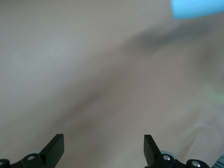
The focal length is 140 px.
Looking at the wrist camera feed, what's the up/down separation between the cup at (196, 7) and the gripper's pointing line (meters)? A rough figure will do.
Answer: Up by 0.22 metres.
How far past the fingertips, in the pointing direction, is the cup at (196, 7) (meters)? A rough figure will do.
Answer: Roughly 0.14 metres.
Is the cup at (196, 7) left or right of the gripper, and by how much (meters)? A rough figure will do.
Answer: Right by 0.19 metres.
